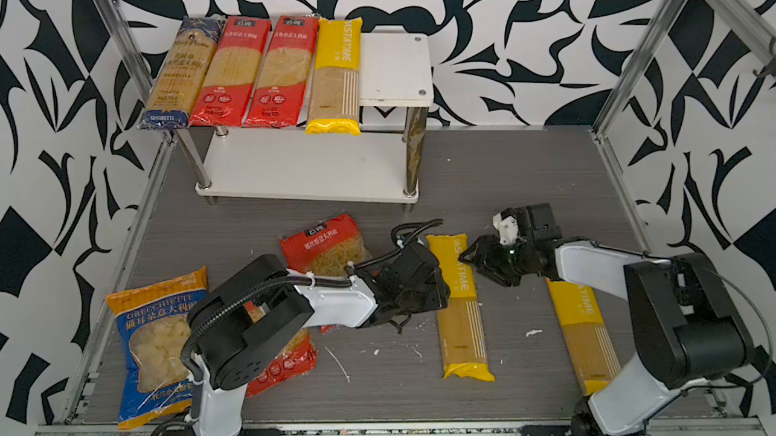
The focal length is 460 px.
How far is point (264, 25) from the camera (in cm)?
90.2
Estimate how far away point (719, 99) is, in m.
0.877
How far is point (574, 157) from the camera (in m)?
1.214
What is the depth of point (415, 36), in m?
0.916
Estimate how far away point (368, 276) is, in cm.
71.3
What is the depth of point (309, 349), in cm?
83.7
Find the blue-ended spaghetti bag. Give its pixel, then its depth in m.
(179, 78), 0.801 m
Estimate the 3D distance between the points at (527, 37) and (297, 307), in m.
0.880
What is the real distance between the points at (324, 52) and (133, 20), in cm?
49.2
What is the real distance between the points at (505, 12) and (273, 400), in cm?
93.1
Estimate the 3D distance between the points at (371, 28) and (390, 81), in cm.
29.6
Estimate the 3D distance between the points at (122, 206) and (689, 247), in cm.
125.4
